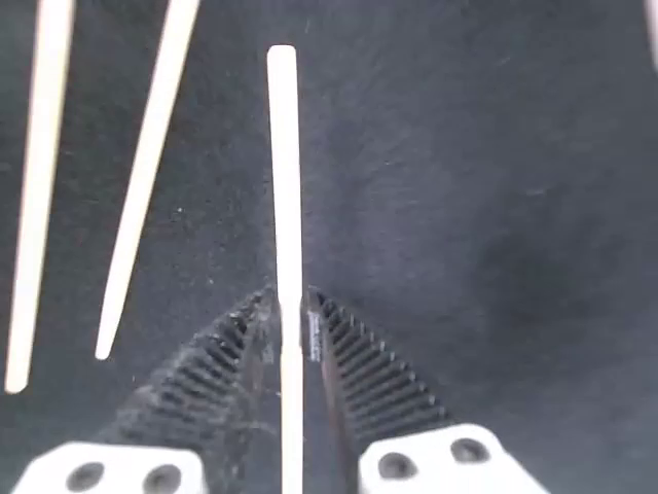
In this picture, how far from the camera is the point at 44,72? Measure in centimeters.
13.8 centimeters.
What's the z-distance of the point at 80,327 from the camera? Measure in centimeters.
15.9 centimeters.
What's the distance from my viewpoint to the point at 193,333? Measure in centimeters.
16.4 centimeters.
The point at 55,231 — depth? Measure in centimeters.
15.0 centimeters.
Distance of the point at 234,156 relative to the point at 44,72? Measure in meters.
0.060 meters.
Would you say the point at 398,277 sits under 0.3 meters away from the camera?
Yes.
